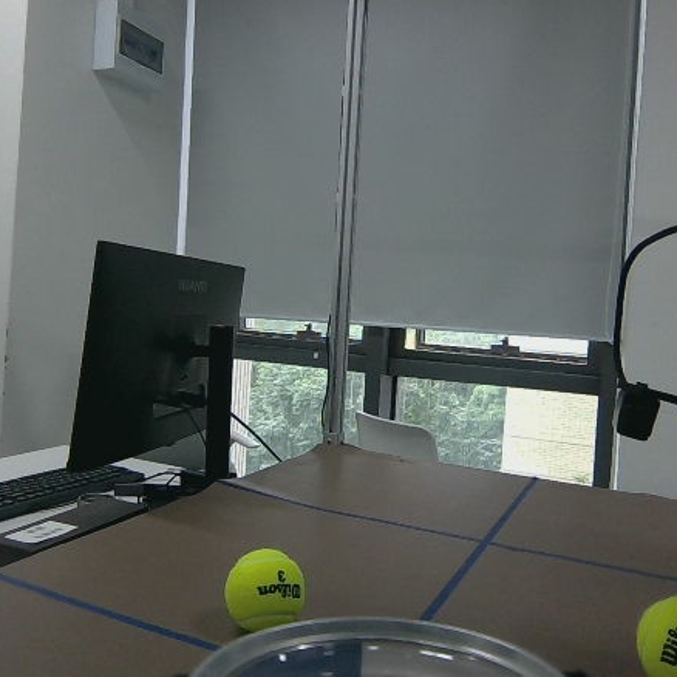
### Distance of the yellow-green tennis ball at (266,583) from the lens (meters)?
0.596

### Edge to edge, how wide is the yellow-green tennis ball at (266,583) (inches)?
2.6

